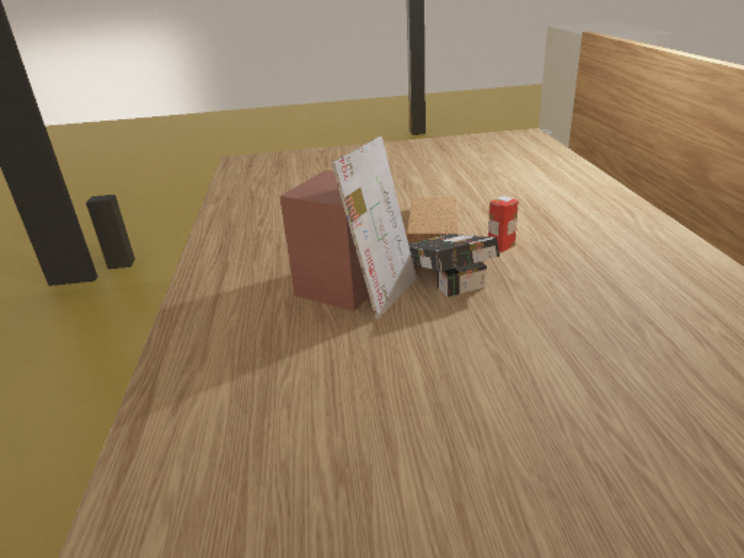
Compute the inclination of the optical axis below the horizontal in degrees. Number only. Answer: 30
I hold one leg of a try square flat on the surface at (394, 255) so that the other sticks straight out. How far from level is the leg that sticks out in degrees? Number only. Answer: 13
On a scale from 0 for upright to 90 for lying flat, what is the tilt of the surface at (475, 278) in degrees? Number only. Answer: 0
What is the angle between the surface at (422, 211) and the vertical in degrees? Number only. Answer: 90
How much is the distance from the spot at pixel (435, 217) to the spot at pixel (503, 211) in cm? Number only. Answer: 14.7
